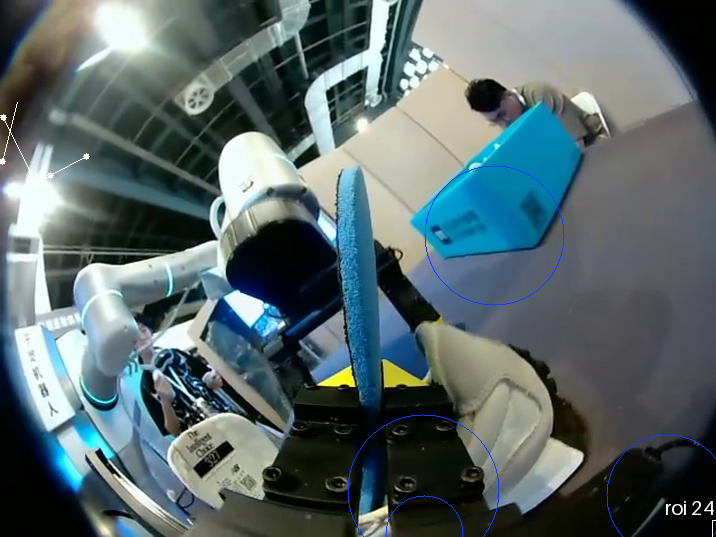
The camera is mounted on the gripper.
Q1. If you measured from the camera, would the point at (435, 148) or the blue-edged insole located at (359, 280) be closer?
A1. The blue-edged insole located at (359, 280)

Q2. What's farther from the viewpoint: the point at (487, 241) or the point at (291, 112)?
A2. The point at (291, 112)

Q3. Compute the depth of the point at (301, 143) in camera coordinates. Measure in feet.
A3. 15.6 ft

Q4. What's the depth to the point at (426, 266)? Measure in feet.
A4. 2.3 ft

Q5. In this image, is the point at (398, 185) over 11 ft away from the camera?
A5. No

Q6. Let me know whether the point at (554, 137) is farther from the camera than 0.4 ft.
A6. Yes

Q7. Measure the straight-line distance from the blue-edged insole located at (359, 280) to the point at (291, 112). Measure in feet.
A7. 18.5 ft

